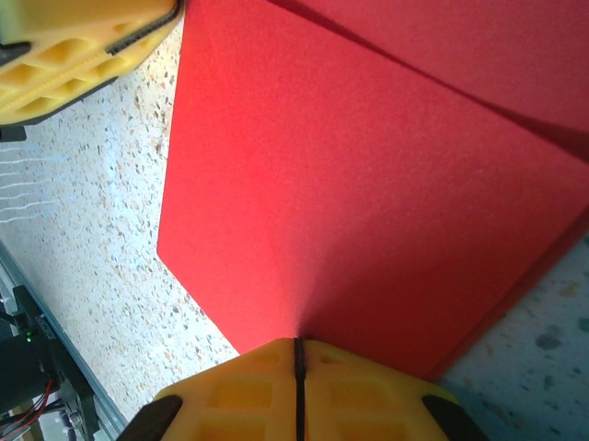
**Camera-to-point <368, 334> range?**
7.6 centimeters

**Let me check the distance from point <83, 116> to point <334, 78>.**
13.8 centimeters

**distance point <132, 66> and point <368, 334>**
10.2 centimeters

**Tell me the distance between the camera and point <132, 66>.**
10.9 centimeters

**What's the length of the vector from point <362, 378> to point <15, 228>?**
41.1 centimeters

**What's the distance to point <334, 78> from the camera position?**
6.6 centimeters

